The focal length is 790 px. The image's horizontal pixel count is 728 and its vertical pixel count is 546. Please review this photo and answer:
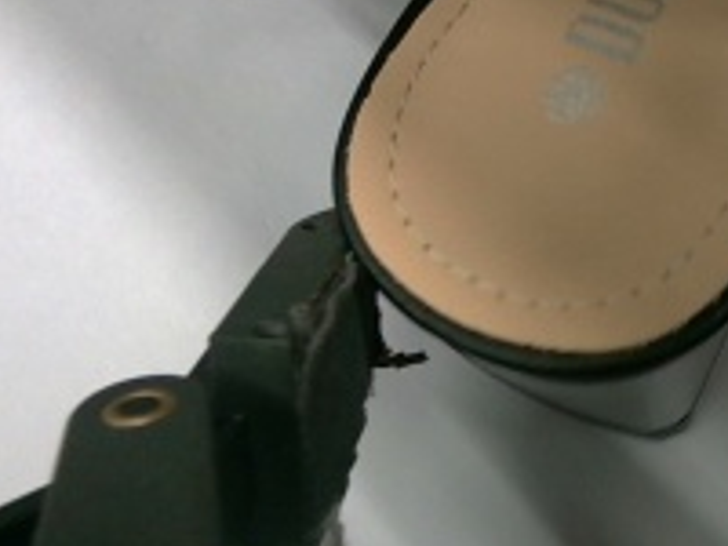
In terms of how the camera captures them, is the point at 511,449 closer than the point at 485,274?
No

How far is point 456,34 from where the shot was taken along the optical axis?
0.086 m

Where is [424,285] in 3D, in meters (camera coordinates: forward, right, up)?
(0.077, 0.006, -0.001)

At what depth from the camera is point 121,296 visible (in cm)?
15.3

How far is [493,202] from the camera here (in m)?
0.078

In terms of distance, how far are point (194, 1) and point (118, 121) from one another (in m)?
0.030

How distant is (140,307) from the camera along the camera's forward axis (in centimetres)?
15.1

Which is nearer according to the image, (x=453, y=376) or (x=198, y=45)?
(x=453, y=376)

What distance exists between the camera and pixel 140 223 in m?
0.156

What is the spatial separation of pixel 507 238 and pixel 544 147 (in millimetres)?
11

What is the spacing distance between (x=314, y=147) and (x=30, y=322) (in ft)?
0.196

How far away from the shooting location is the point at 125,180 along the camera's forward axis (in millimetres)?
160

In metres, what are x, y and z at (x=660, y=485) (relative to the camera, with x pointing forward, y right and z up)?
(0.120, 0.047, -0.034)

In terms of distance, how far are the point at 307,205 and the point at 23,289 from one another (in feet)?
0.179

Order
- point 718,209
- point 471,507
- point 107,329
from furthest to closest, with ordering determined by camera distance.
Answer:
point 107,329 → point 471,507 → point 718,209

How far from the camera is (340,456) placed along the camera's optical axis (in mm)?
84

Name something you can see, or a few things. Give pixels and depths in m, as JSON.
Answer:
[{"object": "sandal", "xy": [624, 85], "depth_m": 0.079}]

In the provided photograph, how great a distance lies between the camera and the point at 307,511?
0.076 meters
